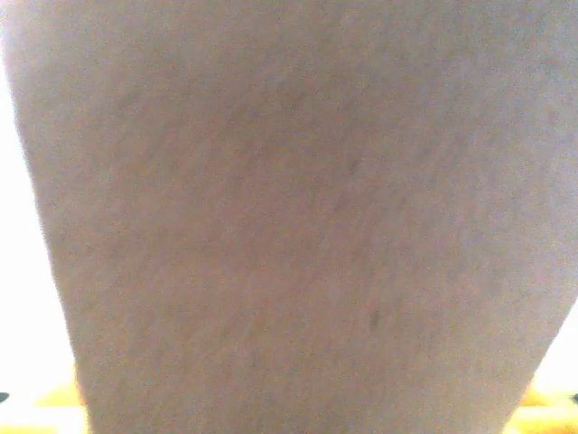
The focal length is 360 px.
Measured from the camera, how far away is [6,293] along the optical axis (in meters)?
0.574

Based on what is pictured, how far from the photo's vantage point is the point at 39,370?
0.551 metres
